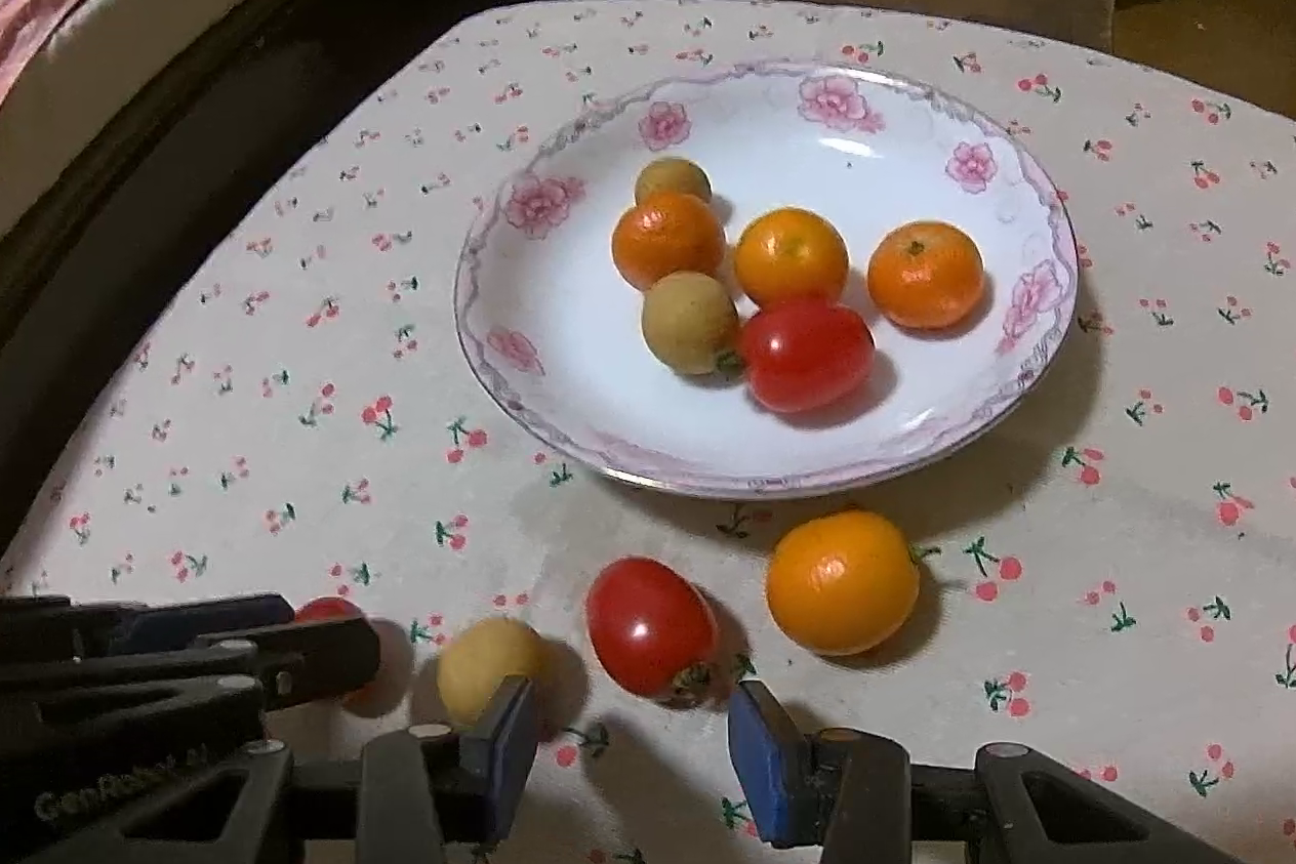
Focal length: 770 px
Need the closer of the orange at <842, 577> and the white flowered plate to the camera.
orange

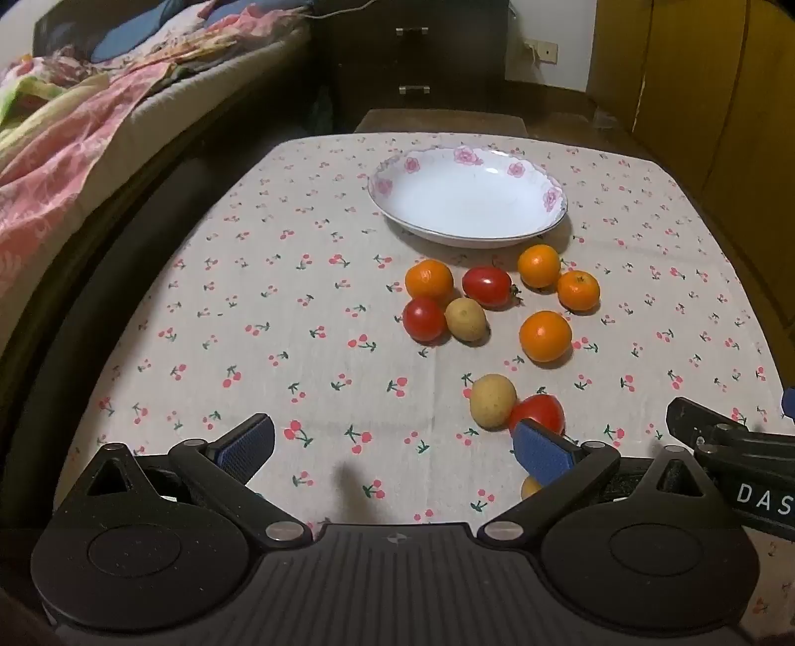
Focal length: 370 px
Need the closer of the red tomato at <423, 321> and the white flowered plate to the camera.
red tomato

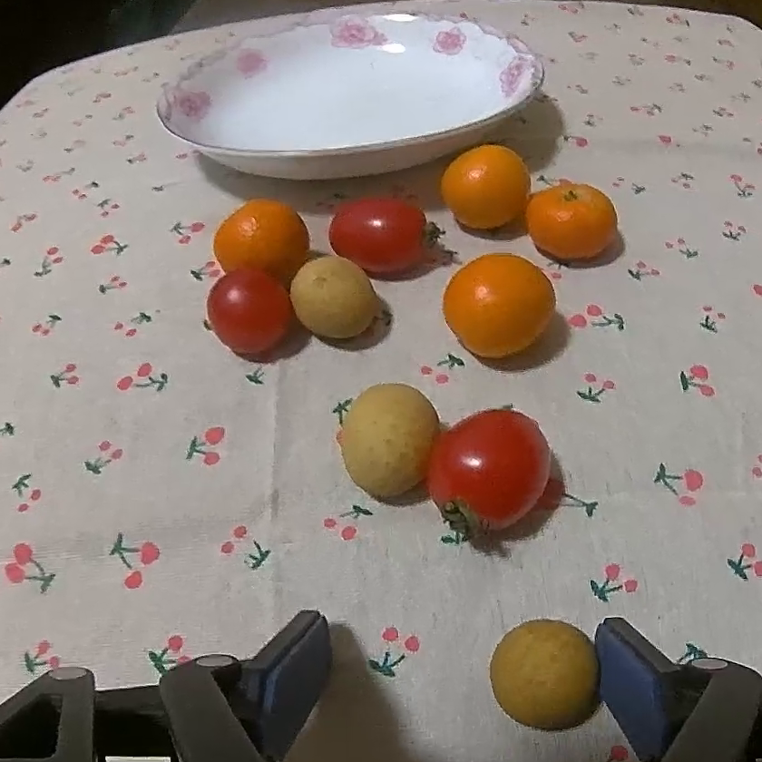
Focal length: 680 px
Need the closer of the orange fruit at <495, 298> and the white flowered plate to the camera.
orange fruit

